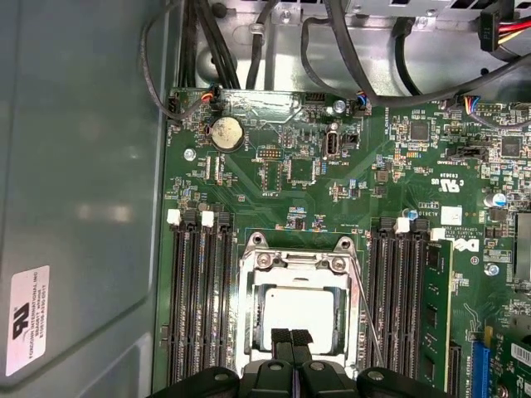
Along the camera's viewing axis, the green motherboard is 211 millimeters out.
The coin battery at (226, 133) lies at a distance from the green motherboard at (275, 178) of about 42 millimeters.
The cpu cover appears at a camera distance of 203 millimeters.
